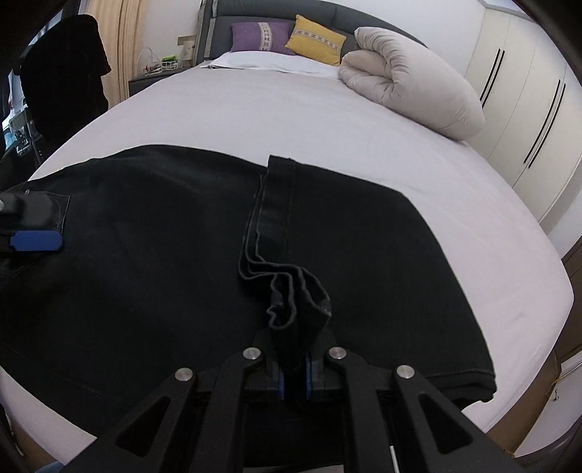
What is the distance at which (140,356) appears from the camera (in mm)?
104

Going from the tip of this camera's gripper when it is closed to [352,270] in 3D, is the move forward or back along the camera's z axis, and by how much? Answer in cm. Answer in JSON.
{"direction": "forward", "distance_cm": 3.9}

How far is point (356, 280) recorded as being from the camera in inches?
6.33

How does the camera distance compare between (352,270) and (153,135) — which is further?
(153,135)

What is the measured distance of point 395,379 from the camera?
6.9cm

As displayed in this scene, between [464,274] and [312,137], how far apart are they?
0.295 metres

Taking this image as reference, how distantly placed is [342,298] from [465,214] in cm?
29.3

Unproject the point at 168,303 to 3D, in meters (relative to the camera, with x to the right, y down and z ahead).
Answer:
(-0.079, 0.035, 0.129)

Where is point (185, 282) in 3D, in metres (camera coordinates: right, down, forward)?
(-0.072, 0.022, 0.142)

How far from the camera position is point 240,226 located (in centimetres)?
18.5

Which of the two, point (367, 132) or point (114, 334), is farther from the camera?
point (367, 132)

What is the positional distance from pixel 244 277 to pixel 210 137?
0.798 feet

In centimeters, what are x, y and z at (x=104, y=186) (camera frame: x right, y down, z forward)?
(-19.0, -6.6, 16.4)

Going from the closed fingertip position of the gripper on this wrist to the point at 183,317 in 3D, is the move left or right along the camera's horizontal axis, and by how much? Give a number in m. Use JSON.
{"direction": "left", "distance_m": 0.068}

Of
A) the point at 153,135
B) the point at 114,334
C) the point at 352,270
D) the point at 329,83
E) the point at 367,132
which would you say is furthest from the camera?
the point at 329,83

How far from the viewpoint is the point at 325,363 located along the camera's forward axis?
83 mm

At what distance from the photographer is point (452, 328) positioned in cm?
14.0

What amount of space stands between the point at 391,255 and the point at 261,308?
12.1 cm

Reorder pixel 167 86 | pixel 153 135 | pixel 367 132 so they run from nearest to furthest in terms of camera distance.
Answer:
pixel 153 135 → pixel 367 132 → pixel 167 86

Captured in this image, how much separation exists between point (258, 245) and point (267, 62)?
1.304m

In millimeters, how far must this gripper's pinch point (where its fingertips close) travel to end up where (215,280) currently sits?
58

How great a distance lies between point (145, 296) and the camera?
12.8cm

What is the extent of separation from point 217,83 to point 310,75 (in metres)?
0.687

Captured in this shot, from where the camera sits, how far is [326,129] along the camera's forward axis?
14.57 inches

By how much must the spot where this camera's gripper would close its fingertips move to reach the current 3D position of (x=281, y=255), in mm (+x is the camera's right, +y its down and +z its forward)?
(-7, -33, 39)

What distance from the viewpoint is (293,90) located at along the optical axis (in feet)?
1.893
